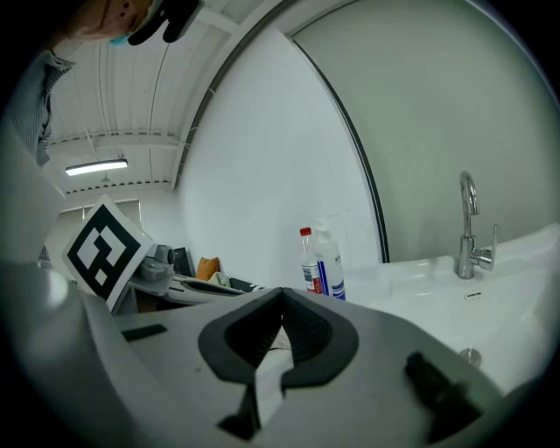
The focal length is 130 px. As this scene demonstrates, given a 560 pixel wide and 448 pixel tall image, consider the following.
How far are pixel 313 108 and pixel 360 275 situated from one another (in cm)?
67.9

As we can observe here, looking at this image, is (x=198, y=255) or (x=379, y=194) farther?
(x=198, y=255)

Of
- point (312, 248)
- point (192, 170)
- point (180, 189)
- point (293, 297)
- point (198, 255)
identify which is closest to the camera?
point (293, 297)

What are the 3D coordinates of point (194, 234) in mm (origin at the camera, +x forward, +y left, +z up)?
(2070, 1542, -187)

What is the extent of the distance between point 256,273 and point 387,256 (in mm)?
785

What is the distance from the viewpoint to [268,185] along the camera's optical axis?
690 mm

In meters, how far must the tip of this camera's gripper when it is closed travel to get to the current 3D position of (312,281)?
0.286

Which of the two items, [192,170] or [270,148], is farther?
[192,170]

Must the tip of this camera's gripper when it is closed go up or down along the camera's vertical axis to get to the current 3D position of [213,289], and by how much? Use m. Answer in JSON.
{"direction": "down", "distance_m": 0.033}

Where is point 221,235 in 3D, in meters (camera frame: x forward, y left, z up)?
(1.211, 0.588, -0.120)

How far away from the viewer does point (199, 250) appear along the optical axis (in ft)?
6.614

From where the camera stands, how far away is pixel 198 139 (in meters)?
1.532

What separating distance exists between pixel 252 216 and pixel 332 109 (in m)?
0.694

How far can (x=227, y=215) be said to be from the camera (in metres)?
1.072

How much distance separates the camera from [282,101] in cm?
54.7

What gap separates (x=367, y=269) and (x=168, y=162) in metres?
3.739

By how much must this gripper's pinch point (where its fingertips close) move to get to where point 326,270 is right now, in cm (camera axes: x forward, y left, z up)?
(19.4, -11.4, -6.2)

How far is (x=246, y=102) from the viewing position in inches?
29.12

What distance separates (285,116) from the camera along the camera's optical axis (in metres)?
0.550

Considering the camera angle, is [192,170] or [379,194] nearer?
[379,194]

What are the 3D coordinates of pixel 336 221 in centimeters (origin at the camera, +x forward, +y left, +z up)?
(46.5, -19.8, 0.6)

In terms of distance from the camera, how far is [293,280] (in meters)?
0.659

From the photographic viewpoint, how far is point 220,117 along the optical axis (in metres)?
1.028

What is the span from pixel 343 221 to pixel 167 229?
13.214 ft

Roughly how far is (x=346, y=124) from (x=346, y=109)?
151 mm

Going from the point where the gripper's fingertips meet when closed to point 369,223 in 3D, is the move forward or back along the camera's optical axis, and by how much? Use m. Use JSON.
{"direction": "forward", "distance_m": 0.280}

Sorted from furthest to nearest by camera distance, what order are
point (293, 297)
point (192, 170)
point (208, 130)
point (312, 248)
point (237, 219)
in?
point (192, 170) → point (208, 130) → point (237, 219) → point (312, 248) → point (293, 297)
